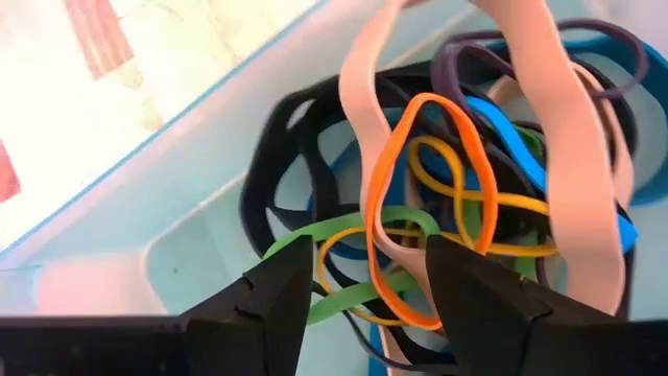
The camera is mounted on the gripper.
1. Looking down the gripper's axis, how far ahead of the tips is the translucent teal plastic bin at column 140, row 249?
2.2 in.
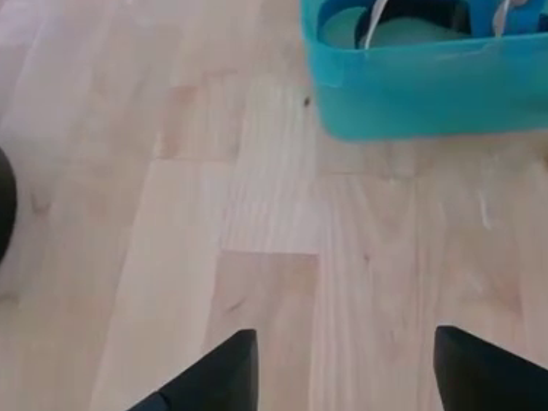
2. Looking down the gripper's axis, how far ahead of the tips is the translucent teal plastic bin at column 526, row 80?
5.4 in.
